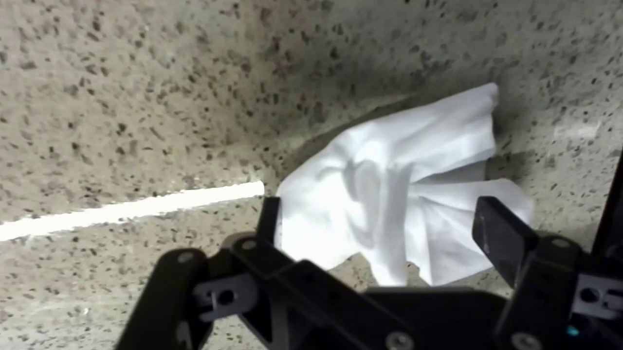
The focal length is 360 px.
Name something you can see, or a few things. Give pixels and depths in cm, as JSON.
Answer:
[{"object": "counter", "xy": [145, 122], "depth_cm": 14.7}, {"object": "napkin", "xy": [394, 194], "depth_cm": 16.5}]

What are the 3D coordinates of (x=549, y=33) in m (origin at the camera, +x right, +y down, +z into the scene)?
(0.101, -0.061, 0.153)

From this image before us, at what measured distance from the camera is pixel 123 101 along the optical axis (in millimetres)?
142

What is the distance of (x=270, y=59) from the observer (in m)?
0.142

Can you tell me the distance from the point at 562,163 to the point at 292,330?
0.168 m

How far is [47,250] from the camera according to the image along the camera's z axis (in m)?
0.167

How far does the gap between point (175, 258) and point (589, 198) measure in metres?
0.218

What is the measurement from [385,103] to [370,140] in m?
0.018

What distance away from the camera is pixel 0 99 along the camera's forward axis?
0.444 ft

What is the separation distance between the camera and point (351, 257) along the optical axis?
195mm

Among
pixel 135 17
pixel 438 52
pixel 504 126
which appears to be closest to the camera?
pixel 135 17

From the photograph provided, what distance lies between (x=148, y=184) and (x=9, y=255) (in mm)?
75

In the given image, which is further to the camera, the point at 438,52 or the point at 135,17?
the point at 438,52

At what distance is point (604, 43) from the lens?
0.159 m

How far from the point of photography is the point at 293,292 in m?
0.087

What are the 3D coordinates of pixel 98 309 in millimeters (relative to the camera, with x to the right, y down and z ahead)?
(-113, 71, 188)

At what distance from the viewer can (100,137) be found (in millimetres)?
147

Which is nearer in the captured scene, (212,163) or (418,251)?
(212,163)
